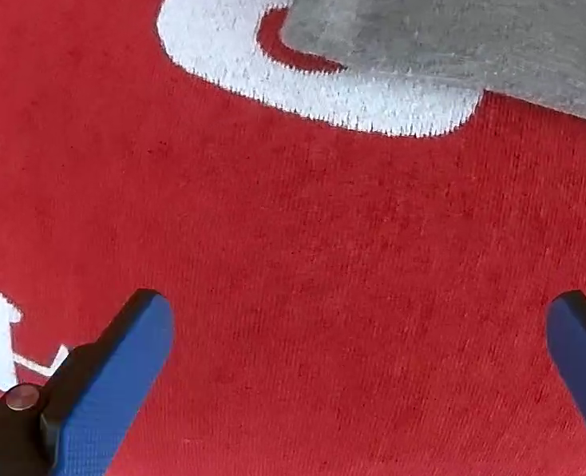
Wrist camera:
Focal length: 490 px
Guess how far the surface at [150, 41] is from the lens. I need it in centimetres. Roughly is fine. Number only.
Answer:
19
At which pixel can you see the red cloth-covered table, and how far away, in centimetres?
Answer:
[195, 211], 19 centimetres
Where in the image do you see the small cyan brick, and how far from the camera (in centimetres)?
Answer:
not in this picture
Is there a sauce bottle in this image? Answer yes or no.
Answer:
no
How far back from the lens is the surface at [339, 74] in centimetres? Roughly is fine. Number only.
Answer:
18
